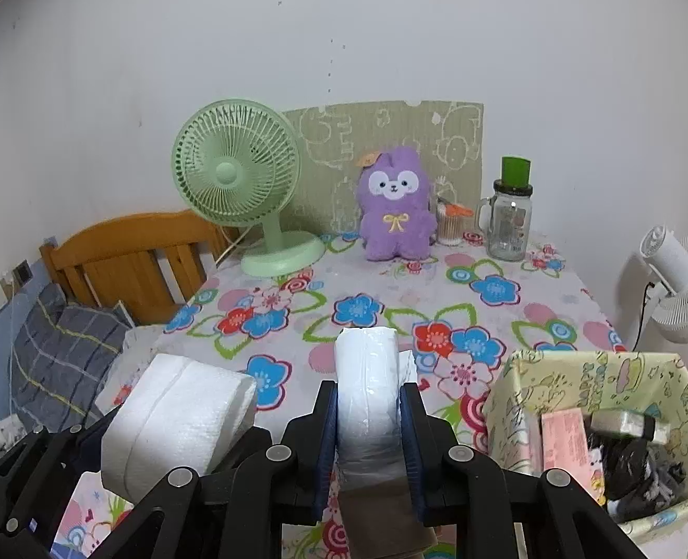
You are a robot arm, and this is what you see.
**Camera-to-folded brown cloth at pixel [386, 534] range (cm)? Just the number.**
8

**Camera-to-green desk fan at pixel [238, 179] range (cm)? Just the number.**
45

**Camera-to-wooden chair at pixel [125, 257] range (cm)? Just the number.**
82

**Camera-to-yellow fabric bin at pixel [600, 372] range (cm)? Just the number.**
20

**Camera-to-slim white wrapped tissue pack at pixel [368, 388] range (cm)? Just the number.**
11

